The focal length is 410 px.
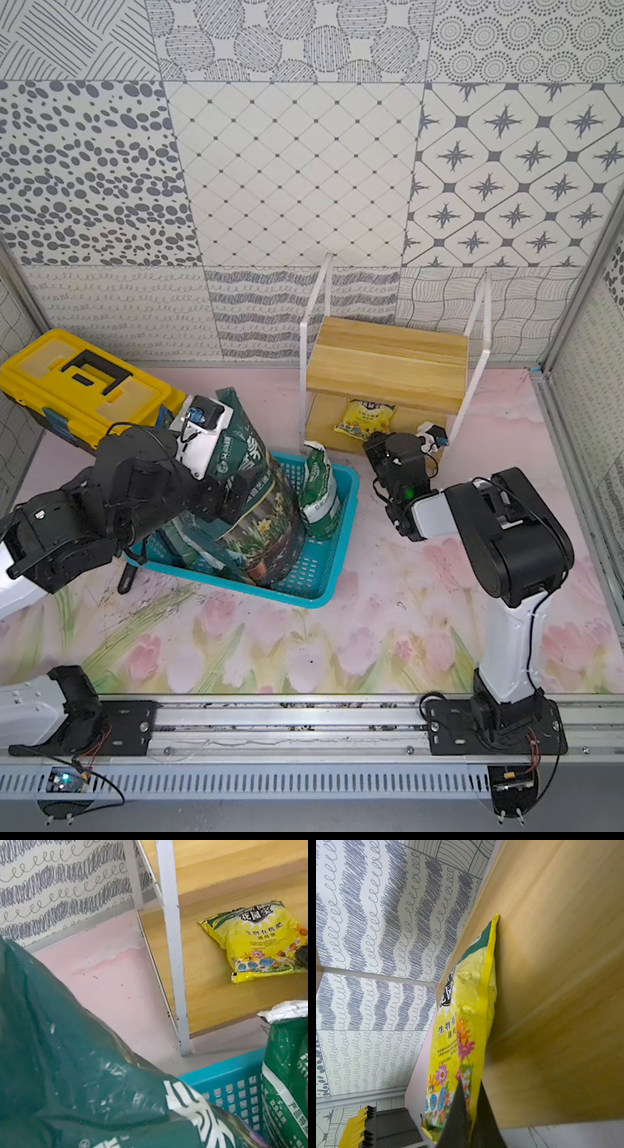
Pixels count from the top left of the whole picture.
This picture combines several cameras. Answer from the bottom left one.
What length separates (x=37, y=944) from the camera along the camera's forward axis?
2.053 feet

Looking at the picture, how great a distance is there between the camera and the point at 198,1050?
464mm

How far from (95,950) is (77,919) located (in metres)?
0.079

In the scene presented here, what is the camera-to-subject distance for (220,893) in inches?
12.38

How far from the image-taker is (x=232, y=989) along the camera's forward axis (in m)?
0.464

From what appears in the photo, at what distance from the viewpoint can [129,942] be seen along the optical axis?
1.922ft

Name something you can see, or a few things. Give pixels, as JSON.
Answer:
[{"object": "green bag", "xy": [91, 1142]}]

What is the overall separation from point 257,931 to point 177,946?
0.190 meters

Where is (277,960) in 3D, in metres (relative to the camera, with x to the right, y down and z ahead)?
(0.146, -0.037, 0.468)

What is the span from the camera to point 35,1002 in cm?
14.6

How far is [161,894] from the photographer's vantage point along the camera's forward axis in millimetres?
304

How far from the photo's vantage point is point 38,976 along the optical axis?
0.150 metres

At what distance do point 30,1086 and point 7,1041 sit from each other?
15mm

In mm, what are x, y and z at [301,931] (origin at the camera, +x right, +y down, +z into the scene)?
(181, -72, 486)

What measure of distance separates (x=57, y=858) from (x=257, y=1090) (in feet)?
1.290
